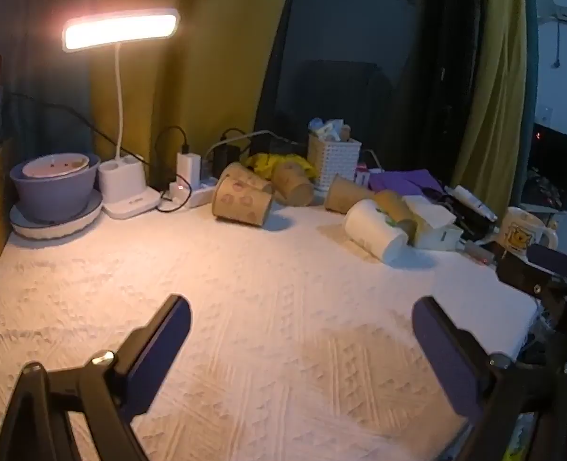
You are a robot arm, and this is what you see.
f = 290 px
[INFO] distance camera to pixel column 267, row 309 (inches): 11.9
[INFO] straight-line distance pixel column 157, row 229 to pixel column 243, row 327 (inches): 9.0
[INFO] pixel column 157, row 229 distance from lens (inches): 16.3
[INFO] pixel column 154, row 251/pixel column 243, row 327 closer to camera: pixel column 243, row 327
[INFO] pixel column 312, row 373 or pixel column 335, row 78 in front: pixel column 312, row 373
